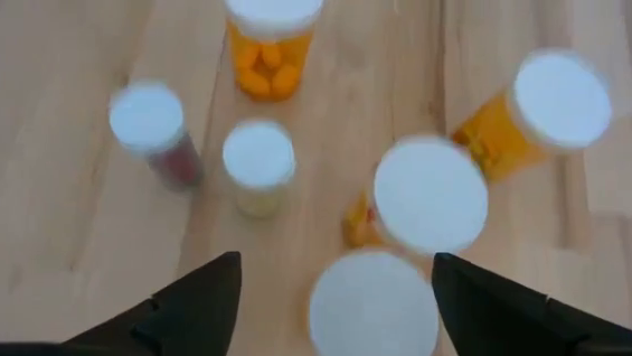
As a shutter curtain closes across the frame starting from the right, which is hidden last, the small medicine bottle at column 147, row 108 or the white cap at column 559, row 102?
1: the white cap
2: the small medicine bottle
2

Asked which side of the small medicine bottle at column 147, row 108 the white cap at column 559, row 102 is on, which answer would be the truth, right or left?
1: right
2: left
1

